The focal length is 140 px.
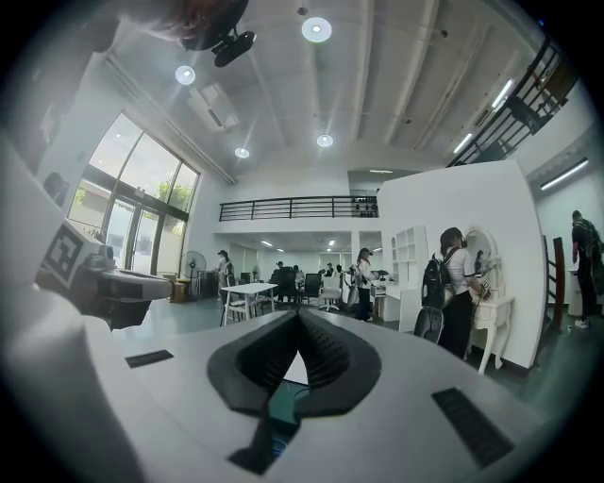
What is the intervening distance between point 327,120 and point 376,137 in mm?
2107

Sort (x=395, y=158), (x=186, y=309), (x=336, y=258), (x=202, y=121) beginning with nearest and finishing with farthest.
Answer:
(x=186, y=309), (x=202, y=121), (x=395, y=158), (x=336, y=258)

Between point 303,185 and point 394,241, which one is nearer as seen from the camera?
point 394,241

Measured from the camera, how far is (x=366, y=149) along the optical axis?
15.536 feet

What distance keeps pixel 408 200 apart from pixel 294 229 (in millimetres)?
3167

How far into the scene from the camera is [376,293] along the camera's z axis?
101.58 inches

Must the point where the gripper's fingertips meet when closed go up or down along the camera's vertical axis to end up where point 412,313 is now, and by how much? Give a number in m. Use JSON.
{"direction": "down", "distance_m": 1.195}

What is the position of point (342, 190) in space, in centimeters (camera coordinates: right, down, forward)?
(142.1, -169.6, 467.1)

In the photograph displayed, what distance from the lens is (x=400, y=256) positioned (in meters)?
2.61

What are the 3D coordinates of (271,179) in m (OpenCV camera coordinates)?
(-1.141, -2.295, 5.200)

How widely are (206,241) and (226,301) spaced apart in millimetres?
3398

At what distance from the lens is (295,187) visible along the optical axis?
16.258ft

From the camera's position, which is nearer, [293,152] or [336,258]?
[293,152]

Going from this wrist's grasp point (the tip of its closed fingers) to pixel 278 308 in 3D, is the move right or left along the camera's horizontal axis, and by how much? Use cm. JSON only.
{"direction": "left", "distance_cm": 58.0}

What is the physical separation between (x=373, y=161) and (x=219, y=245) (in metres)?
6.82

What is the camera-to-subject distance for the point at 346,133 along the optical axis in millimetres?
4489

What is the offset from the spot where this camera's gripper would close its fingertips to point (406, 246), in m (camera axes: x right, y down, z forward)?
(2.065, 0.095, 2.307)

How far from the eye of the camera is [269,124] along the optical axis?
4.00 meters

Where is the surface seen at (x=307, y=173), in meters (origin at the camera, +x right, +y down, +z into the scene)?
(0.232, -2.453, 5.001)

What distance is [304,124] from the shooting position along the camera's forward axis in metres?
4.12

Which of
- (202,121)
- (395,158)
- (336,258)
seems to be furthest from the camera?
(336,258)

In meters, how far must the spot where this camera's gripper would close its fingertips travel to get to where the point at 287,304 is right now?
4.32

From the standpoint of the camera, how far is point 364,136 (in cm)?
453.7

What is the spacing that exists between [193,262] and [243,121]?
487.4 centimetres

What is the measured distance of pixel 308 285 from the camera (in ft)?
12.68

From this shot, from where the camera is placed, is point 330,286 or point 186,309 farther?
point 330,286

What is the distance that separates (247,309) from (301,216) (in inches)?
134.88
